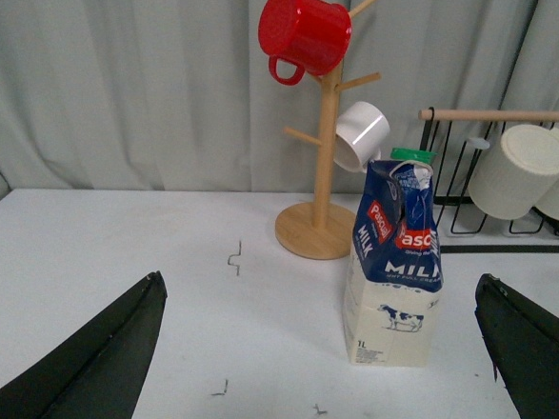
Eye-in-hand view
the red cup @ (303, 30) along-axis distance ahead of gripper: 301 millimetres.
up/down move to align with the red cup @ (303, 30) (tool frame): Up by 27 millimetres.
